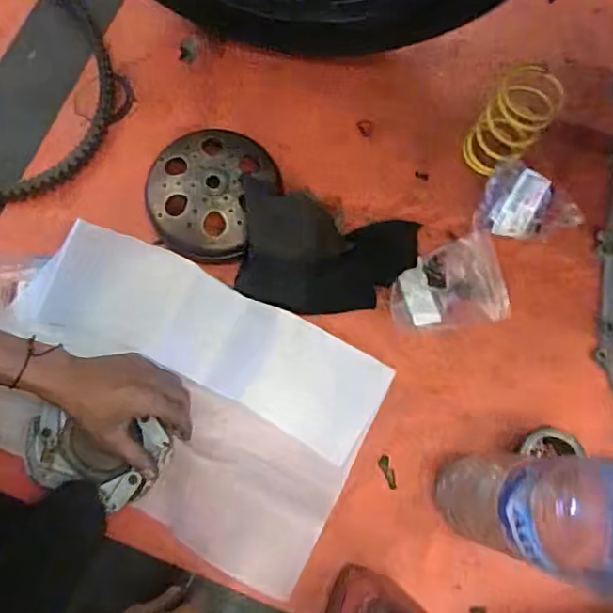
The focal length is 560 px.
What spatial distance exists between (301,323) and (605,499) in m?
0.311

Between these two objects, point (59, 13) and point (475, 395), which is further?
point (59, 13)

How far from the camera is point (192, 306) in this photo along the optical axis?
0.609m

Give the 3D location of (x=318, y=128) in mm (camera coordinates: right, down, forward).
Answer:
(14, -228, 708)

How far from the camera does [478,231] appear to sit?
2.142ft

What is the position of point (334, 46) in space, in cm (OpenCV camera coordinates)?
(3.4, -32.4, 68.8)

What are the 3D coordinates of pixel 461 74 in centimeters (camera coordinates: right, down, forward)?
(20.1, -30.3, 73.1)

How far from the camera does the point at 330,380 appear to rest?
1.942 ft

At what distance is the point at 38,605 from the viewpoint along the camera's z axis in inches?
20.80

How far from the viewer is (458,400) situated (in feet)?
2.015

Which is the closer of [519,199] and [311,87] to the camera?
[519,199]

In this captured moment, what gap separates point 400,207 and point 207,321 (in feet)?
0.877

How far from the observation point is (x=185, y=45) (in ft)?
2.339

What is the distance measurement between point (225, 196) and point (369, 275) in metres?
0.183

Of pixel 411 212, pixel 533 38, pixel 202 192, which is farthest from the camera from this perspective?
pixel 533 38

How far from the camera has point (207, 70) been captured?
0.723 m

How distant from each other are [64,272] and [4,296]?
6.9cm

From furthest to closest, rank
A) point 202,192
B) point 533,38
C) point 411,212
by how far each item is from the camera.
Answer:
1. point 533,38
2. point 411,212
3. point 202,192

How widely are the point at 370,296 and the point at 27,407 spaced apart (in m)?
0.390

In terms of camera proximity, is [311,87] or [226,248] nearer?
[226,248]

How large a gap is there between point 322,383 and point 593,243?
36.8 cm

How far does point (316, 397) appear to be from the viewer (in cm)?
59.1

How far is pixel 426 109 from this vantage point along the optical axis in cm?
71.2
